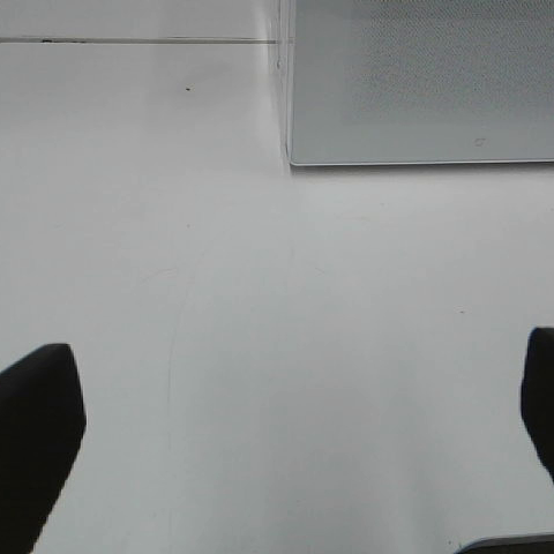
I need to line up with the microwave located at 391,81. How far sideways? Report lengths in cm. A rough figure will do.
right by 8 cm
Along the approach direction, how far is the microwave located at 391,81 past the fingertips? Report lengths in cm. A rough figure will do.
40 cm
